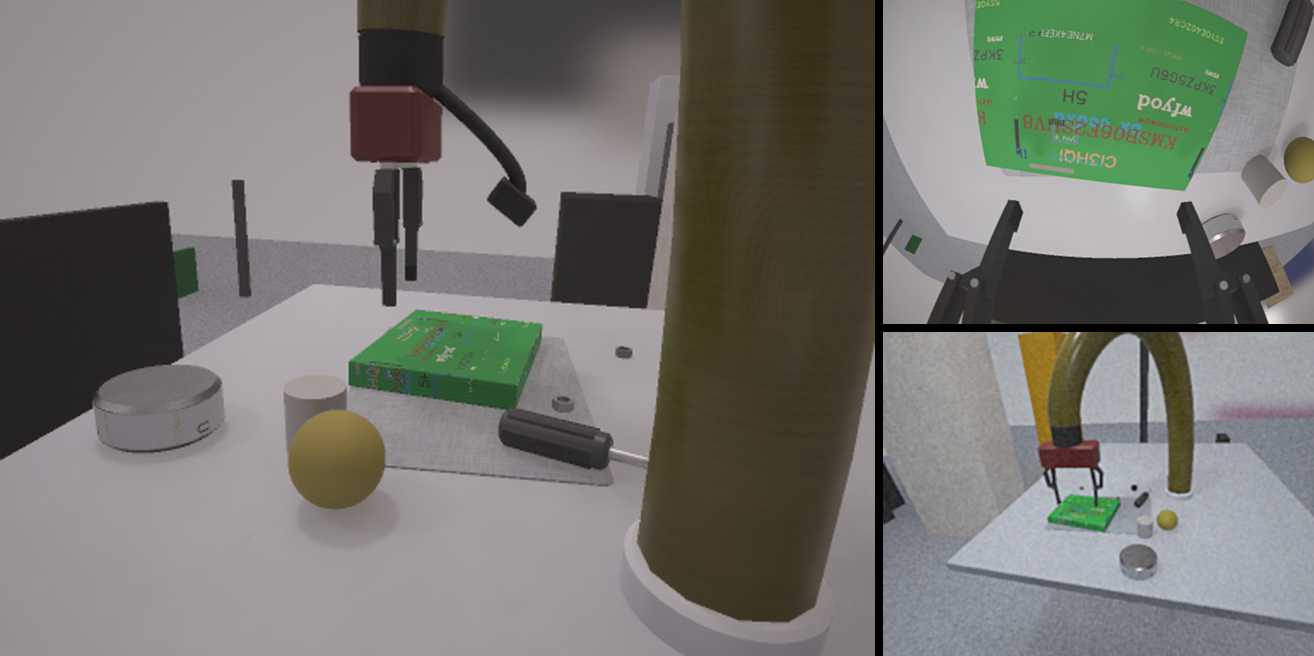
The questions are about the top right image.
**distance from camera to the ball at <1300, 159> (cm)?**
That's 13.5 centimeters.

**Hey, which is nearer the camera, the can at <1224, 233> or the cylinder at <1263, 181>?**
The cylinder is nearer the lens.

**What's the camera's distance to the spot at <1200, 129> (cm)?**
It's roughly 13.5 centimeters from the lens.

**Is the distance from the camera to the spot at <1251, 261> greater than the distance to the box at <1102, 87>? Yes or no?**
yes

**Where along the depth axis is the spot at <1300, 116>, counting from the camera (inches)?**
Looks like 5.6 inches.

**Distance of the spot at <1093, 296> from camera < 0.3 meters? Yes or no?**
no

